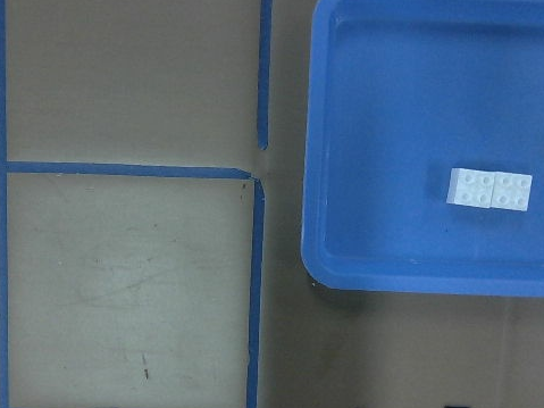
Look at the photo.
In this image, the depth of the tray near (331,269) is roughly 18.4 in.
The blocks near (490,189) appear at a camera distance of 18.8 in.
Along the camera's viewing axis, point (362,363) is 19.8 in out.
The camera's distance to point (433,376) comes out to 20.0 in.
